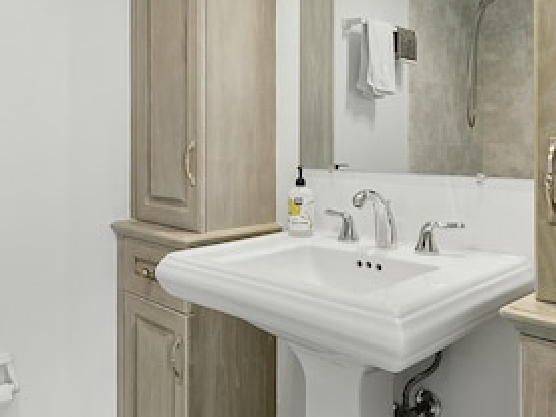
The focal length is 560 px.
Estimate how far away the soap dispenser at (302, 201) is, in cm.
177.1
